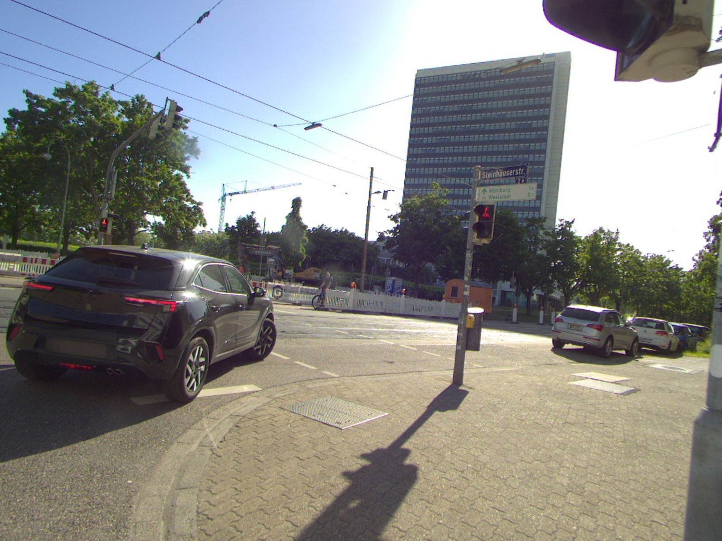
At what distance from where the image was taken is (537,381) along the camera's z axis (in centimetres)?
850

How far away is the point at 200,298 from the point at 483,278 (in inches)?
1663

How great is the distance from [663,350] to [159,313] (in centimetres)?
2025

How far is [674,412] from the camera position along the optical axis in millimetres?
6750

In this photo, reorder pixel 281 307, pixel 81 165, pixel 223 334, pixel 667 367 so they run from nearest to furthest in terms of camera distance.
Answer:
1. pixel 223 334
2. pixel 667 367
3. pixel 281 307
4. pixel 81 165

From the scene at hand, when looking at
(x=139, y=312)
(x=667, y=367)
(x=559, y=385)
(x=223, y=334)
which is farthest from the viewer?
(x=667, y=367)

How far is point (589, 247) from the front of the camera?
53.9 m

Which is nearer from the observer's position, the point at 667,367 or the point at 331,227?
the point at 667,367

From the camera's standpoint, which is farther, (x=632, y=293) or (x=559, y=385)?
(x=632, y=293)

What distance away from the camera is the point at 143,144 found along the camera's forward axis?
3899 cm

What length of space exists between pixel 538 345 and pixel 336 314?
345 inches

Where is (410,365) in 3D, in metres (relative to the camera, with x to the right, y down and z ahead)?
(1.01, 1.84, 8.88)

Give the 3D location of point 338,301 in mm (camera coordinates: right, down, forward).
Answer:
(-1129, 1553, 23171)

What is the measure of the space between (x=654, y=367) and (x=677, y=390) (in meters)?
4.99

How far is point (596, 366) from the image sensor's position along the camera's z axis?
12301 mm

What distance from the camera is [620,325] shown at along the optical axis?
1542 cm

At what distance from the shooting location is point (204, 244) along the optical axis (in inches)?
3051

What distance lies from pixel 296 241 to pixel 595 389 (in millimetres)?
24552

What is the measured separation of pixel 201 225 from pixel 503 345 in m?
33.9

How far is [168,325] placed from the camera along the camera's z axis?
427 cm

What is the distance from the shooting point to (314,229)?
67.4 meters

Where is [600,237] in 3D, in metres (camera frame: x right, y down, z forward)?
(30.72, -4.11, 55.52)

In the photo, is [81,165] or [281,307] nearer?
[281,307]
